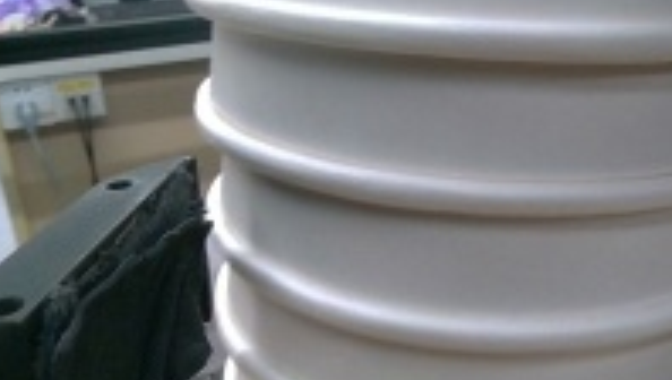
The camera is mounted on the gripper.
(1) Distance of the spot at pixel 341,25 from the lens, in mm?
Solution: Around 64 mm
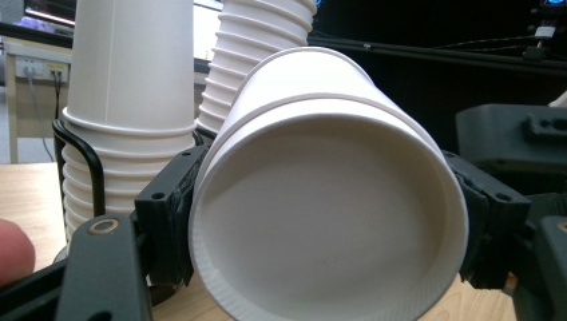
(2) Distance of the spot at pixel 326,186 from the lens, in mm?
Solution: Around 70 mm
